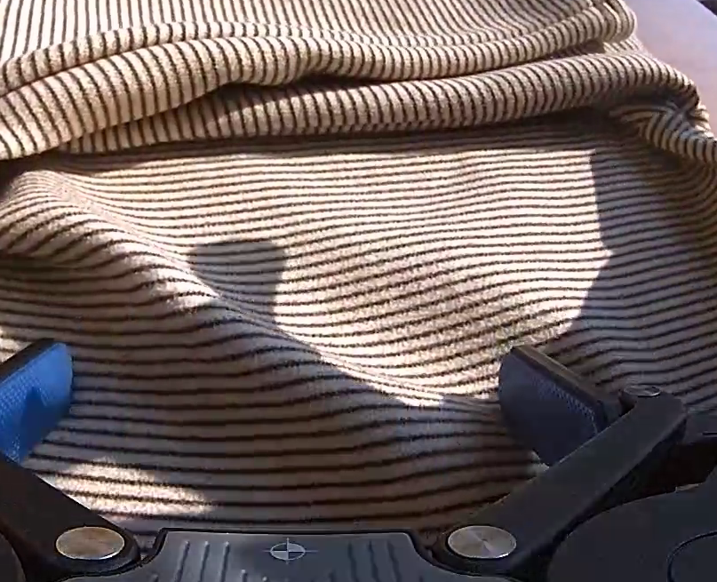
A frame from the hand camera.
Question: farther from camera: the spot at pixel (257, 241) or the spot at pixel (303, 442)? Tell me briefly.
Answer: the spot at pixel (257, 241)

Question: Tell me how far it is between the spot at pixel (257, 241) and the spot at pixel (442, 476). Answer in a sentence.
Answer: I'd say 8 cm.

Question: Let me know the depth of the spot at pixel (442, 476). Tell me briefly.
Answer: 14 cm or so.

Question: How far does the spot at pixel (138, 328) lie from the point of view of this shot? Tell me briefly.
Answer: About 15 cm.

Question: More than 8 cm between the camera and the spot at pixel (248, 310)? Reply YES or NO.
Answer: YES.

